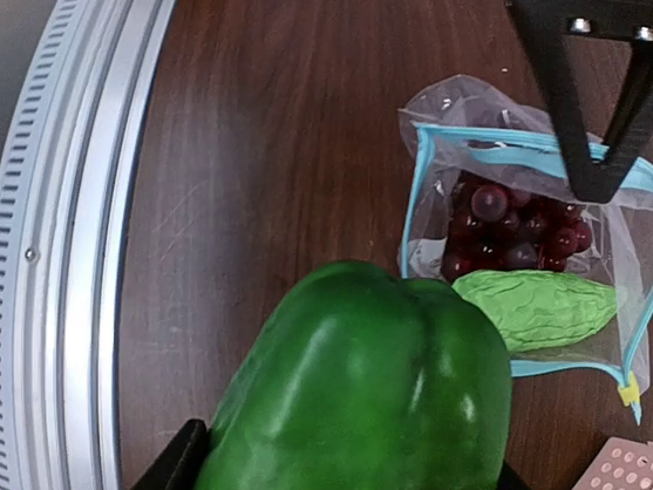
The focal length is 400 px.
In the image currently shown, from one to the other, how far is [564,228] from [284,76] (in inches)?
8.57

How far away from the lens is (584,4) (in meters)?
0.078

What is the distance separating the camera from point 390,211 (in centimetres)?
26.8

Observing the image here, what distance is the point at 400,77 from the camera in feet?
0.939

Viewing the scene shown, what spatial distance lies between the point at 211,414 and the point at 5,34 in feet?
1.288

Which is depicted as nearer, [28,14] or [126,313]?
[126,313]

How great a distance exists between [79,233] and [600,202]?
0.301 metres

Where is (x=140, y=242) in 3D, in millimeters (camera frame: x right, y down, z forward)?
(-125, -1, 248)

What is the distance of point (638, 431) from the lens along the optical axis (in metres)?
0.262

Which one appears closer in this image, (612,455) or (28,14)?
(612,455)

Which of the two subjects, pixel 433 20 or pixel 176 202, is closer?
pixel 176 202

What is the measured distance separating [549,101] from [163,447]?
0.928ft

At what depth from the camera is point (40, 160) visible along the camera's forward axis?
0.247 m

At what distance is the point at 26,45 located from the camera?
0.259 metres

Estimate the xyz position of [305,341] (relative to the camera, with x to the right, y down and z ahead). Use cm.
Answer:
(-0.3, 1.5, 5.9)

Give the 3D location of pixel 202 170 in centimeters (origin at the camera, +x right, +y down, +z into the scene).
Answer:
(-8.5, -5.1, 26.0)

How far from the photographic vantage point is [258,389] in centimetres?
6.1

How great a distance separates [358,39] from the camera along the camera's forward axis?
0.946ft

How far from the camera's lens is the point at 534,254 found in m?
0.200

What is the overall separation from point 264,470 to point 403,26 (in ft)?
1.095

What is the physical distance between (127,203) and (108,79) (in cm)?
10.8
